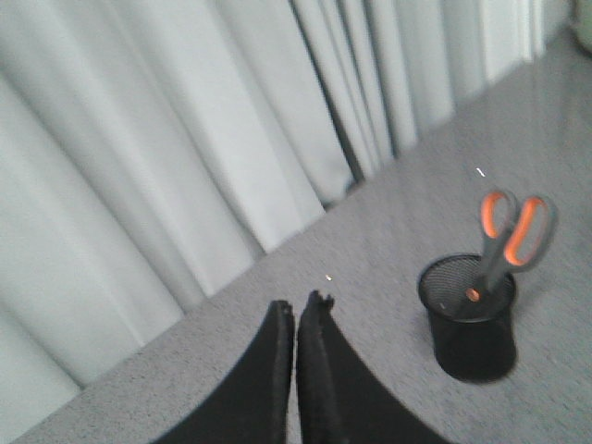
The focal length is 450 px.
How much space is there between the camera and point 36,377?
0.551m

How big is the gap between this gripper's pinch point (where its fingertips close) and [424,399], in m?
0.400

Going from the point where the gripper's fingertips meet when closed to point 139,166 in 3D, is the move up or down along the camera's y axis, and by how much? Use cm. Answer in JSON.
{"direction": "up", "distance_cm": 7.7}

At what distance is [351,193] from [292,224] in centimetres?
13.2

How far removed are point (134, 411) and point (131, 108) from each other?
1.161 ft

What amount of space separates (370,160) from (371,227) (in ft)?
0.510

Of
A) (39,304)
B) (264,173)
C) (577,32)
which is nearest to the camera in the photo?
(39,304)

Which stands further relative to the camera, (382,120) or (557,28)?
(557,28)

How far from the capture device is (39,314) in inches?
21.51

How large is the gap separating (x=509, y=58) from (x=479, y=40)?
0.120 metres

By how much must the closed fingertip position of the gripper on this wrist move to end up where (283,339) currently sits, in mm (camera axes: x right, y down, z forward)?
(-2, -6, -27)

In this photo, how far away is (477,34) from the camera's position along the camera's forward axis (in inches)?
36.13

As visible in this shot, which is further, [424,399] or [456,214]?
[456,214]

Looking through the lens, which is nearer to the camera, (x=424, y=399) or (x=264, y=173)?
(x=424, y=399)

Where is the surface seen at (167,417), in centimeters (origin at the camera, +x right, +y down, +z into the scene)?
(-14.6, 24.3, 52.3)

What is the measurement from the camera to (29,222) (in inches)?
19.32

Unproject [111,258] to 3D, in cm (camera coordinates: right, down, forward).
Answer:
(-22.3, 6.6, 55.2)

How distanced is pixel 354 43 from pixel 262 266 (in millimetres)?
369

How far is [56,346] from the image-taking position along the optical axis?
574 mm

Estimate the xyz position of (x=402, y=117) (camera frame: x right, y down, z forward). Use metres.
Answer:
(0.193, -0.156, 0.832)

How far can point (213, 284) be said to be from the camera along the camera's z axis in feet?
2.191

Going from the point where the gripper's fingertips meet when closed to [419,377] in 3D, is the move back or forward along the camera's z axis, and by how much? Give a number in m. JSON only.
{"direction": "forward", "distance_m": 0.363}

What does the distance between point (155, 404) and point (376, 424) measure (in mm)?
549

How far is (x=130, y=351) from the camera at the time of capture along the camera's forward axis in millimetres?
610

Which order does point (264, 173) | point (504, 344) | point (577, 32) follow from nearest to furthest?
point (504, 344)
point (264, 173)
point (577, 32)

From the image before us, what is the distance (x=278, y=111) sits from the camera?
2.224ft

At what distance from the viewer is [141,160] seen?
0.541m
